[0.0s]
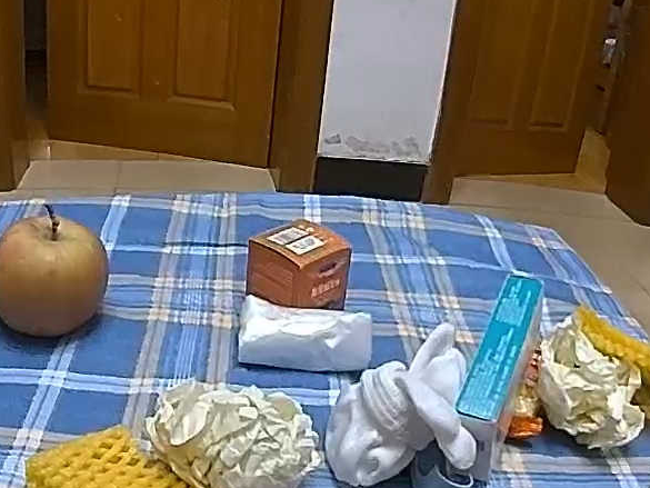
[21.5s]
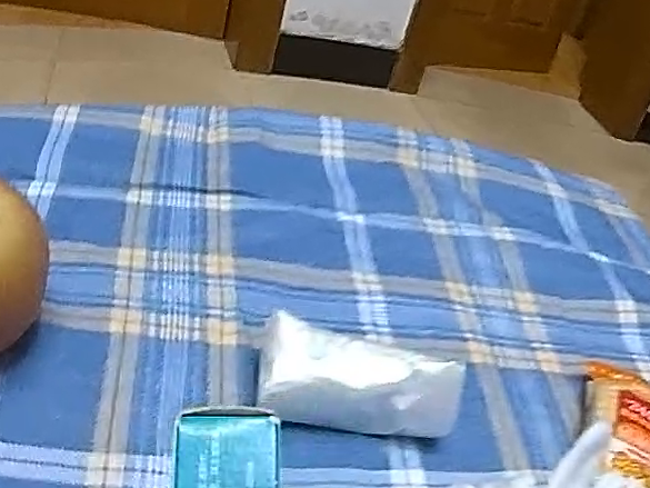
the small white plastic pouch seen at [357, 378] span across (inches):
1.3
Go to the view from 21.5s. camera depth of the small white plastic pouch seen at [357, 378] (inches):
8.9
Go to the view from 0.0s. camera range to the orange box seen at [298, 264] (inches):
14.6
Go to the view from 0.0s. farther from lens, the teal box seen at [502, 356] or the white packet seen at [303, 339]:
white packet
